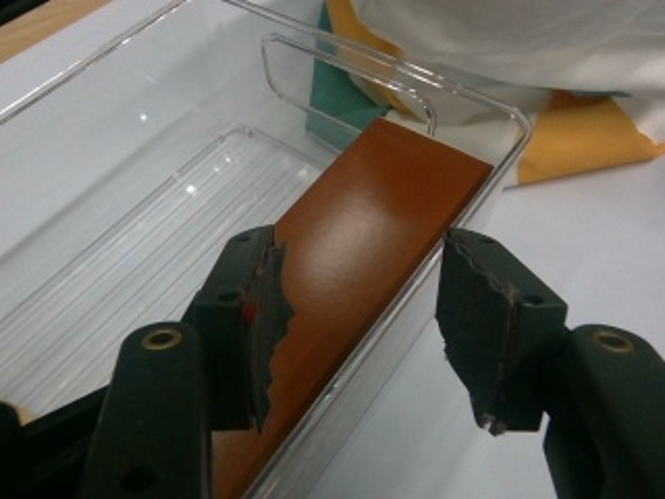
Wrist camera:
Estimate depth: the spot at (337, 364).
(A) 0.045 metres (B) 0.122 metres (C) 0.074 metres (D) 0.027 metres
B
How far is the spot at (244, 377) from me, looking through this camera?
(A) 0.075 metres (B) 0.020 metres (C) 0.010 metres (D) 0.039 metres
A
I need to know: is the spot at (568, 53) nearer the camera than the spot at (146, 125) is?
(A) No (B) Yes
B
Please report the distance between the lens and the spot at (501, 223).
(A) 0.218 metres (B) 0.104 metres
A
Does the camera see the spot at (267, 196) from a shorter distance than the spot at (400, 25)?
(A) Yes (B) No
B
